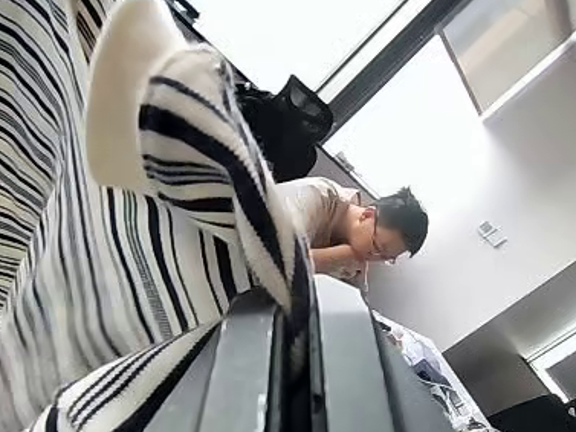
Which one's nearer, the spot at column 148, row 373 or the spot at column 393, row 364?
the spot at column 393, row 364

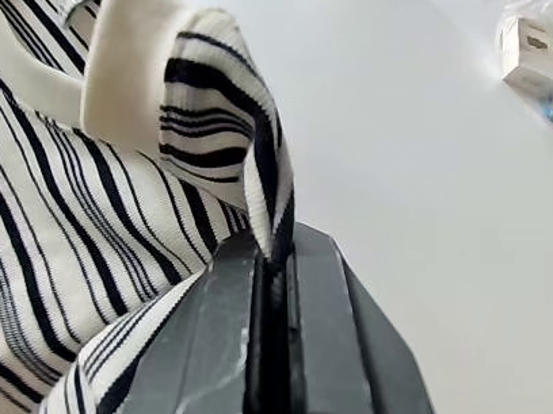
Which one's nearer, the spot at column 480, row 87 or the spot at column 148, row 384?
the spot at column 148, row 384

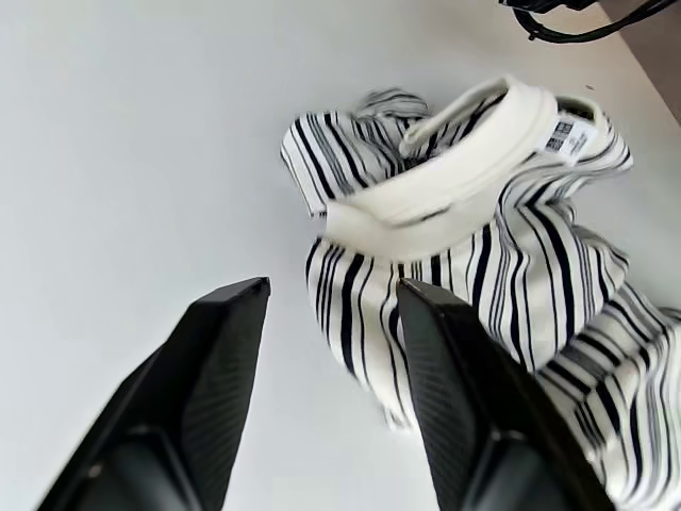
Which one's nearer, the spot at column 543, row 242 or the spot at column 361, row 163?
the spot at column 543, row 242

